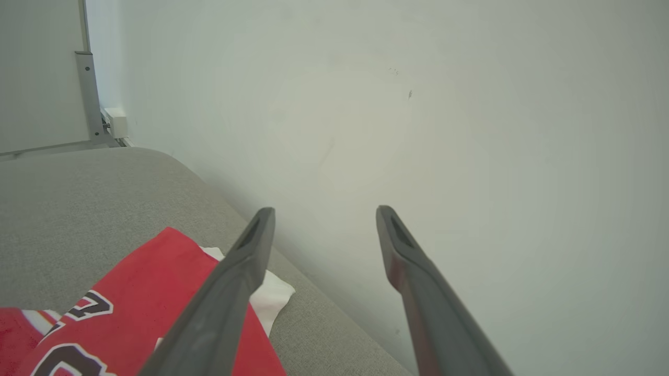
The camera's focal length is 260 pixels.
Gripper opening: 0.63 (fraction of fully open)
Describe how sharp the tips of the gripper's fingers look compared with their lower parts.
Tips sharper, lower parts blurrier

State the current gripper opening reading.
The gripper opening reads 0.63 as a fraction of fully open.

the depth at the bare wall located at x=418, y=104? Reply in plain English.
31.6 cm from the camera.

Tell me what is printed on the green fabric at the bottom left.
The fabric is red, not green; it has white characters with dark outlines

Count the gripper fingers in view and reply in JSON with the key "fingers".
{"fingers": 2}

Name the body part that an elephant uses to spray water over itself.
Its trunk

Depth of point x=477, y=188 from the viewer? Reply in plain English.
Estimated at 30.0 cm.

